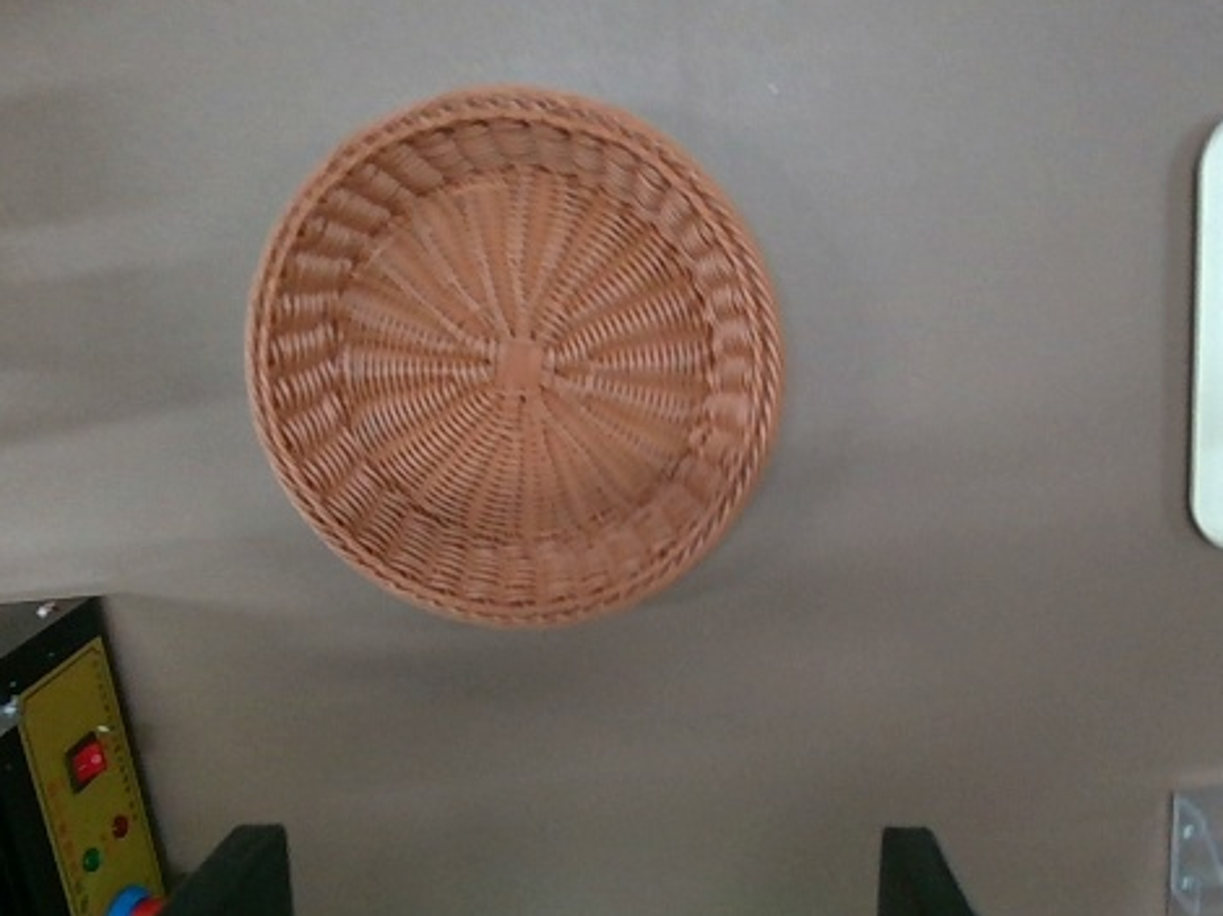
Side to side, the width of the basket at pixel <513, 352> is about 29 centimeters.
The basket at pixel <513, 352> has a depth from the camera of 59 centimeters.
